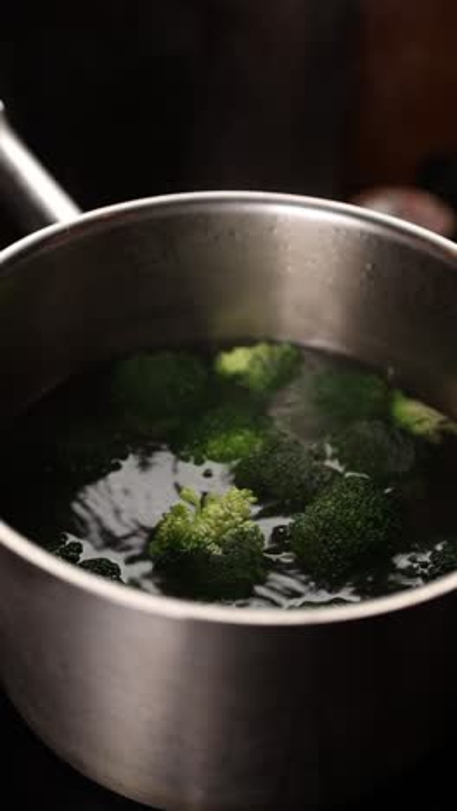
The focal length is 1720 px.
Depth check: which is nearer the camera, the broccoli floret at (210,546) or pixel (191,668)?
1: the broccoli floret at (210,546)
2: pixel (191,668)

2: pixel (191,668)

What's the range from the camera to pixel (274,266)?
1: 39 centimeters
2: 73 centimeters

2: 73 centimeters

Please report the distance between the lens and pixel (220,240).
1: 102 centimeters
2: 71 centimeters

2: 71 centimeters

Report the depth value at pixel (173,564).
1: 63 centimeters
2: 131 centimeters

1: 63 centimeters

